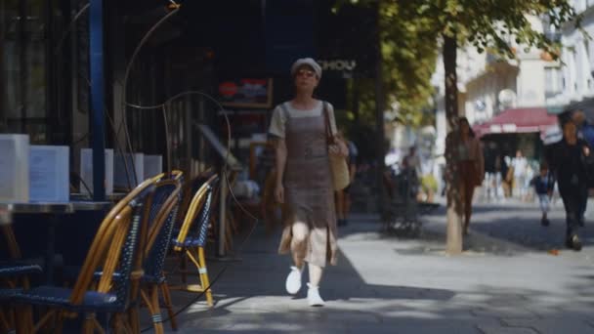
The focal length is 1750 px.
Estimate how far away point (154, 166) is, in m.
14.967
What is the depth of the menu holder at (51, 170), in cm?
925.7
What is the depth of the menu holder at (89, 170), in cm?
1198.6
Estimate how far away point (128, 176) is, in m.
14.130
